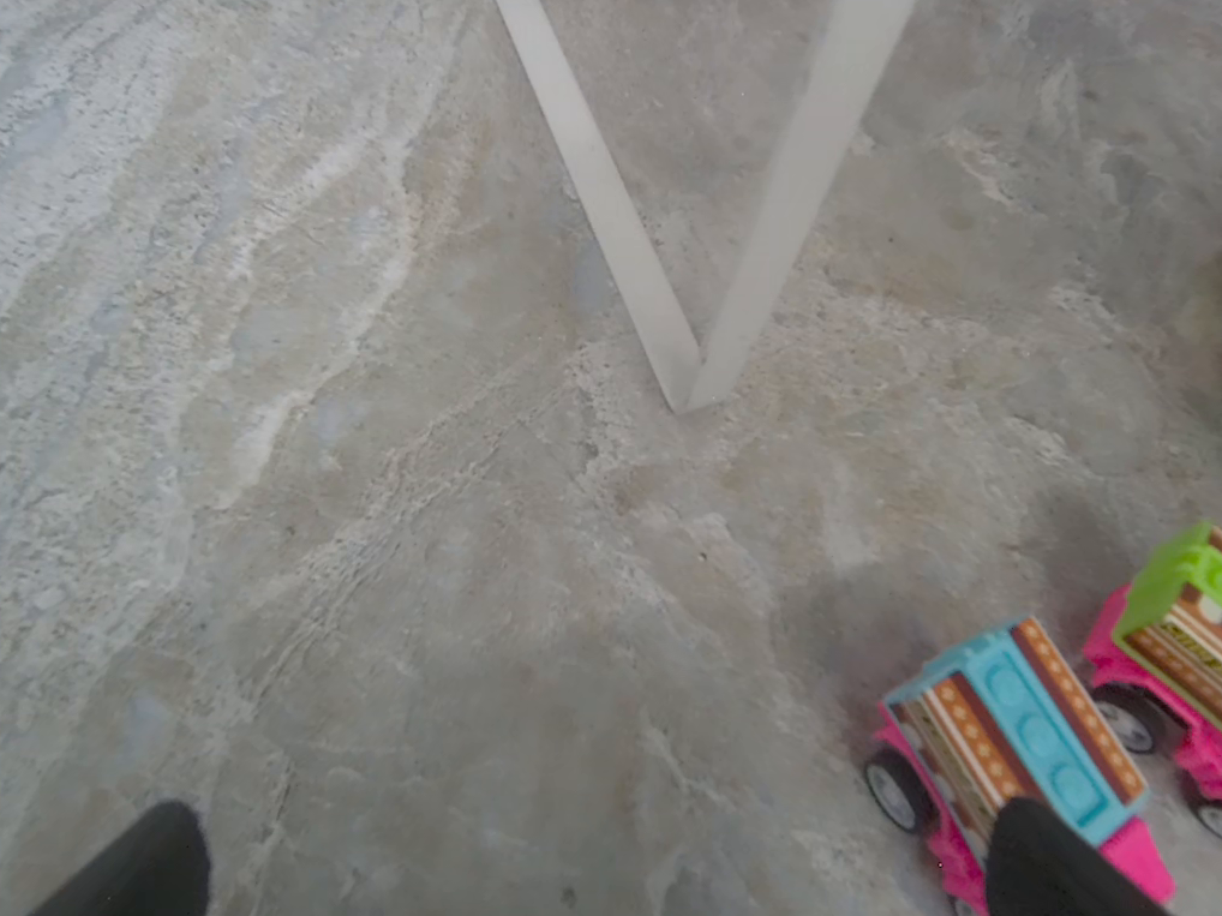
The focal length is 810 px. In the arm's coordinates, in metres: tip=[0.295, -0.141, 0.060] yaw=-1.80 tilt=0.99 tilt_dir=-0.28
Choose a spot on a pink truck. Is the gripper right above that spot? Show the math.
Pink truck: pixel (1220, 658)
Where the gripper would land: (562, 856)
Offset right in the image ≈ 0.106 m
Offset up in the image ≈ 0.026 m
Image right, in the arm's axes = (cos(yaw), sin(yaw)) = (cos(-1.80), sin(-1.80)) = (-0.227, -0.974)
Image up, in the arm's axes = (-sin(yaw), cos(yaw)) = (0.974, -0.227)
Move = offset right × image right + offset up × image up = 0.106 × (-0.227, -0.974) + 0.026 × (0.974, -0.227) = (0.001, -0.109) m
Target = tip + move = (0.295, -0.141) + (0.001, -0.109) = (0.296, -0.250) m
Distance to move = √(0.001² + (-0.109)²) = 0.109 m
Lined up (within 0.02 m)? 0.109 ≥ 0.02, so no
